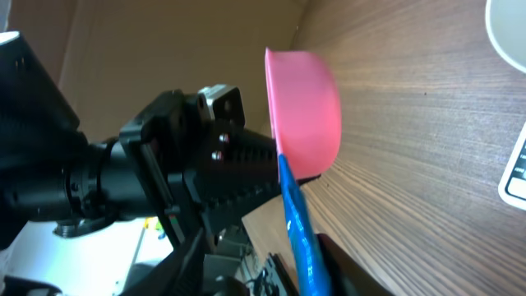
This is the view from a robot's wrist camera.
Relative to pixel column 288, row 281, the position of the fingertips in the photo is higher.
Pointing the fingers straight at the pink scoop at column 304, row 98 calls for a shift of 0.8 inches right and 1.6 inches up.
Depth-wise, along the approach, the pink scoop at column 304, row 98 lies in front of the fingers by 1.9 inches.
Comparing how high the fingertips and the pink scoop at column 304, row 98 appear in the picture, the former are lower.
